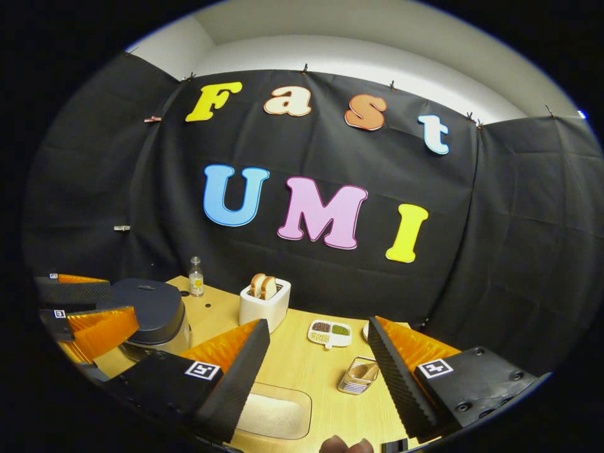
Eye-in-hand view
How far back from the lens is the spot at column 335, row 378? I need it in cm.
39.8 centimeters.
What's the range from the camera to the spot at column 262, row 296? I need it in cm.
61.1 centimeters.
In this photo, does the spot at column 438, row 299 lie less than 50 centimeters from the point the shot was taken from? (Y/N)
N.
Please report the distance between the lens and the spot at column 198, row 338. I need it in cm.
49.3 centimeters.
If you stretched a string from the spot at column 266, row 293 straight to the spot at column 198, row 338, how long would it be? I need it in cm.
30.0 centimeters.
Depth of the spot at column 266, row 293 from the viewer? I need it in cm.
61.1 centimeters.
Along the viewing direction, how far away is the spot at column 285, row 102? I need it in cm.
84.4 centimeters.
